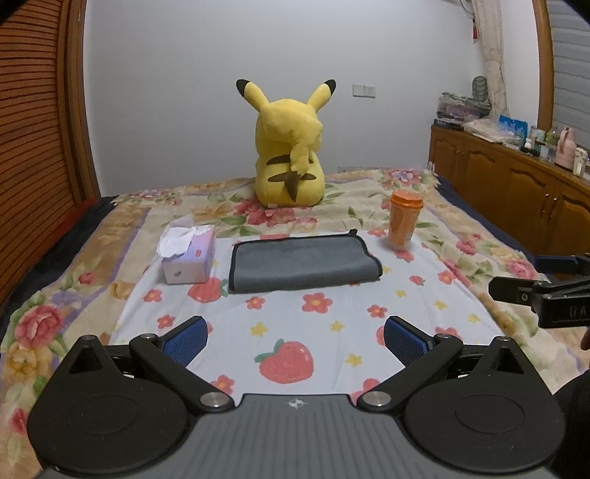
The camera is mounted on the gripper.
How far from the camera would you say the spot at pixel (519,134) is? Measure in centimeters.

Approximately 119.2cm.

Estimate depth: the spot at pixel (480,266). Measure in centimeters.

About 60.3cm from the camera.

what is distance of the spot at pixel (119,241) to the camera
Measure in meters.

Approximately 0.657m.

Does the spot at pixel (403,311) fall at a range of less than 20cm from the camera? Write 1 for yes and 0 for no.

0

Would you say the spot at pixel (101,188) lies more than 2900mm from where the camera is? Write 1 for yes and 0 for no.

0

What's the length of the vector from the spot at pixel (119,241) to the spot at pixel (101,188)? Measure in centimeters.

Roughly 147.0cm.

